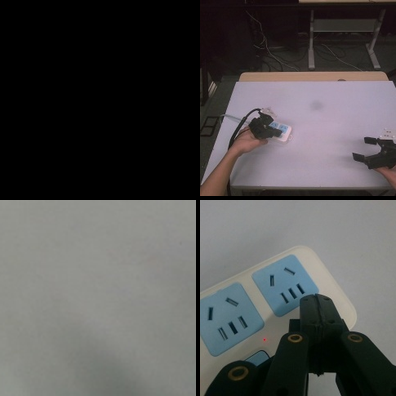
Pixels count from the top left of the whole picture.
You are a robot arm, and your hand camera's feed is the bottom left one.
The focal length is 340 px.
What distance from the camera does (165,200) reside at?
22.0cm

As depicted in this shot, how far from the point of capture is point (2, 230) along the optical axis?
0.25 m

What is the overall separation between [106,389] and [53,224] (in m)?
0.12

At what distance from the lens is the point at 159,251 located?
200 mm

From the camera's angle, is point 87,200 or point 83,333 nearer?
point 83,333

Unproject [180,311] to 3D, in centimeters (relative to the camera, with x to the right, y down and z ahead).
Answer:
(4.2, 0.6, 17.7)

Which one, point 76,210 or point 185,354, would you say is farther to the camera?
point 76,210

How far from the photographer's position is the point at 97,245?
8.48 inches

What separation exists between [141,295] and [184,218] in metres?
0.06

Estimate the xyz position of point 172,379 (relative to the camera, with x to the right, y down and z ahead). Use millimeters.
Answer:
(34, 36, 161)

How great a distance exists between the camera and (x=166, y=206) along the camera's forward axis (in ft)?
0.71

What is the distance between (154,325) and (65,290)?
57 millimetres

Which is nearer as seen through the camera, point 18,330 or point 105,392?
point 105,392

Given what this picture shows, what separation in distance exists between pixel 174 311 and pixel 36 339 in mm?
75

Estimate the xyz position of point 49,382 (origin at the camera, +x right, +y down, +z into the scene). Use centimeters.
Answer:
(-2.4, 4.2, 17.6)

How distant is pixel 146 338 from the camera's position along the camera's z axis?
174 millimetres

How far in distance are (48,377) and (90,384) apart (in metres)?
0.02

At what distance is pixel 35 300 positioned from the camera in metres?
0.21

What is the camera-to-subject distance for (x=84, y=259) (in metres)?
0.21

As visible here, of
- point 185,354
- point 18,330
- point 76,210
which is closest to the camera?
point 185,354

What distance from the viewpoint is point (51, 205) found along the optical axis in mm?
248

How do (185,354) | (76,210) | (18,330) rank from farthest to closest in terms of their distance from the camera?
1. (76,210)
2. (18,330)
3. (185,354)

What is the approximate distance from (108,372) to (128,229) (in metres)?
0.09
